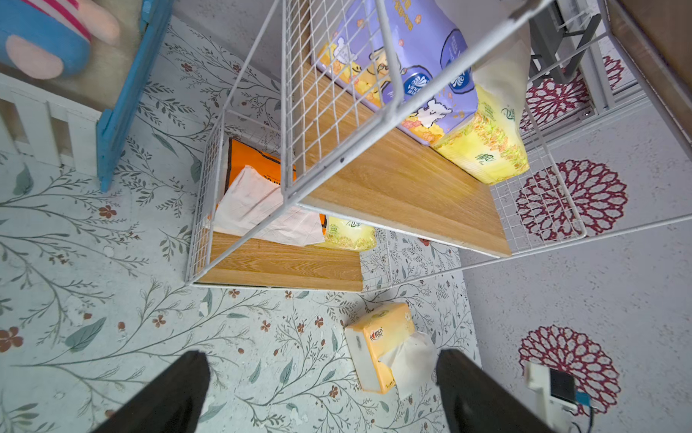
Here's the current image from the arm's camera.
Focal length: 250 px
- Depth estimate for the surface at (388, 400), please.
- 452 mm
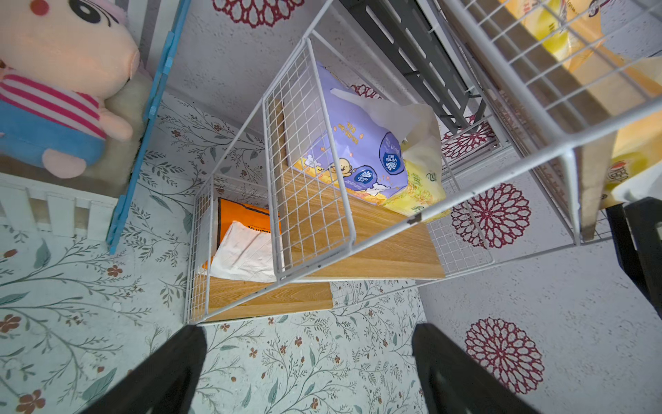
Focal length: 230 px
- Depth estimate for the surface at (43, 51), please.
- 204 mm
